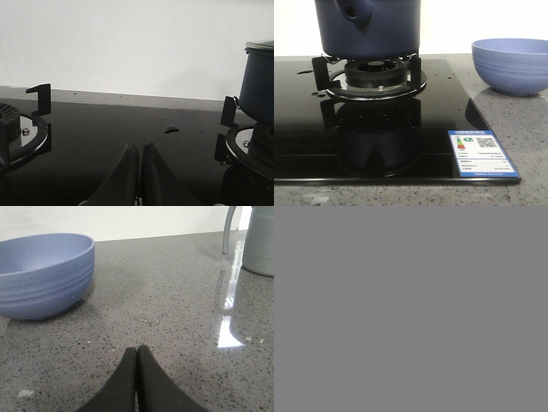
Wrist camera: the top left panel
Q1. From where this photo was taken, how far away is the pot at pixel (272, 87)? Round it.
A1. Depth: 28 centimeters.

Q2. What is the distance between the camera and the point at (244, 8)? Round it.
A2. That's 53 centimeters.

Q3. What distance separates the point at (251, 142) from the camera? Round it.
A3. It's roughly 35 centimeters from the lens.

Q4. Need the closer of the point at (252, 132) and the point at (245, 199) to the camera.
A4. The point at (245, 199) is nearer.

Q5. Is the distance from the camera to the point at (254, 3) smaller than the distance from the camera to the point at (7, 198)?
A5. No

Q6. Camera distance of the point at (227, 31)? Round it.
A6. Looks like 55 centimeters.

